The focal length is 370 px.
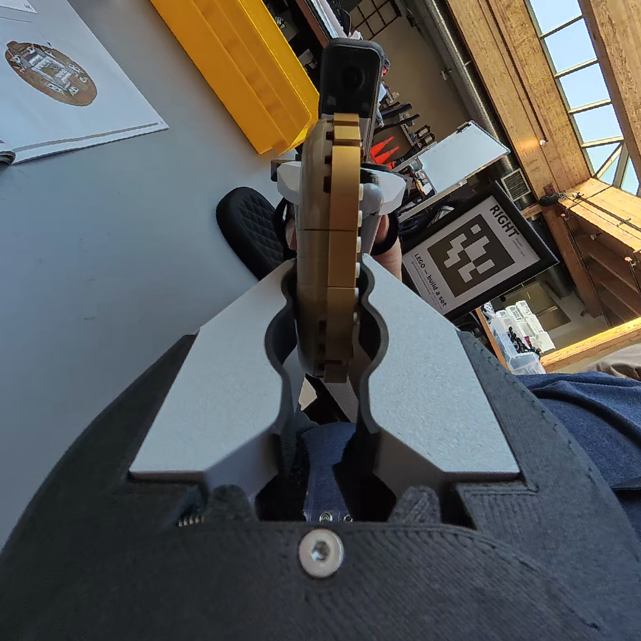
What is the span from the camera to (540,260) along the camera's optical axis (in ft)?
2.548

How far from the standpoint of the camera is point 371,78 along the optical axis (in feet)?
0.843

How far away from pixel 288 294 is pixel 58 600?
79mm

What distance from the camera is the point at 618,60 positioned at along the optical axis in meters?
3.354

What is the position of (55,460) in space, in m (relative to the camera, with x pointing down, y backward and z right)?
(0.062, -0.180, -0.120)

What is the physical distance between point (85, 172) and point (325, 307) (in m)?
0.249

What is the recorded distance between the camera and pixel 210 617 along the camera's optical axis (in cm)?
4.8

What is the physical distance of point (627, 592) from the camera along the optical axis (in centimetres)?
5.1

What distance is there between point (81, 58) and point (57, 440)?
32.0cm

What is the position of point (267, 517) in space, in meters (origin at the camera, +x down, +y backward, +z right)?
(0.127, -0.258, -0.034)

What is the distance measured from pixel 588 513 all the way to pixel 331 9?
2210 millimetres

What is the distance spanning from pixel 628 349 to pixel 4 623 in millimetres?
1167

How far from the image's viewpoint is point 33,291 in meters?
0.202

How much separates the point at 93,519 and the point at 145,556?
0.047 ft

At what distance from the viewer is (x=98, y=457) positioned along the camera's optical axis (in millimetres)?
70

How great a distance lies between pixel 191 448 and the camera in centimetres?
7.1

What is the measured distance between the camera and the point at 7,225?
20.5cm

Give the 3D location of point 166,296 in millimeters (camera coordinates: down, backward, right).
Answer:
(-20, -279, -113)
